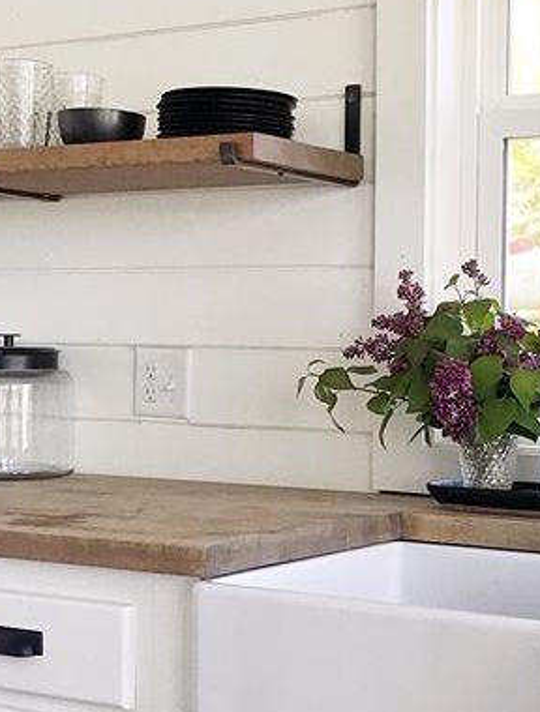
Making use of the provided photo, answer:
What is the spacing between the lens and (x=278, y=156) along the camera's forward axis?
2059 mm

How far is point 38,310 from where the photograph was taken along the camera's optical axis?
8.53 ft

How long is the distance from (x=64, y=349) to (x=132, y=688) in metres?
1.02

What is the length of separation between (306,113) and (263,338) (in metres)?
0.37

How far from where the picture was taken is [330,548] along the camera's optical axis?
1847 millimetres

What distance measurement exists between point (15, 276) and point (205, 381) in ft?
1.47

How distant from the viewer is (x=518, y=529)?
189cm

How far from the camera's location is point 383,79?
2.24m

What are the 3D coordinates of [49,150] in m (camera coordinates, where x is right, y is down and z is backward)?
(-0.34, -0.31, -2.21)

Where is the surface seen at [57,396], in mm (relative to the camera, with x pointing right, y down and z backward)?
(-375, 71, -2540)

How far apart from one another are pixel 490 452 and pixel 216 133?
0.61 m

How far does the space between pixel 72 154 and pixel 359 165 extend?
0.44 metres

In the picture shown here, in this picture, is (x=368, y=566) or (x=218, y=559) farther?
(x=368, y=566)

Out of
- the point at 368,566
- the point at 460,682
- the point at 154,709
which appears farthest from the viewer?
the point at 368,566

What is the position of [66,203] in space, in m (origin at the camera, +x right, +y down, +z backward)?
(-0.36, -0.27, -2.57)

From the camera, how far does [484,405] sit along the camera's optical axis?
1.99 m

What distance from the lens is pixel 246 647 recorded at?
60.2 inches

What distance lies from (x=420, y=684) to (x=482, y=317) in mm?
762

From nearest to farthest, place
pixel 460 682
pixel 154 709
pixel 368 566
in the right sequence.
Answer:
pixel 460 682
pixel 154 709
pixel 368 566

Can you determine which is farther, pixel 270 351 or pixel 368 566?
pixel 270 351

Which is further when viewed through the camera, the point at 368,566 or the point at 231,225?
the point at 231,225

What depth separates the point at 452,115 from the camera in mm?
2268

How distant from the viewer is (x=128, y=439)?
98.3 inches
